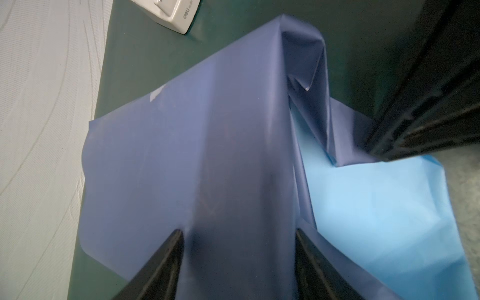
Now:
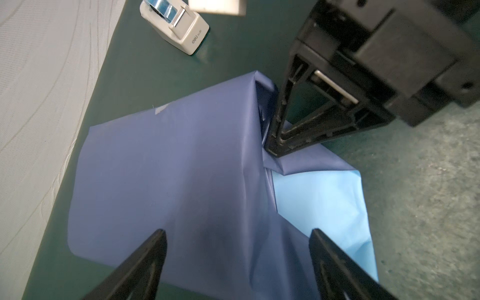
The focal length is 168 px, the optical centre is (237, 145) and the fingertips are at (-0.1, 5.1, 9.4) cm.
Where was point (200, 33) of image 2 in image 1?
[191, 5]
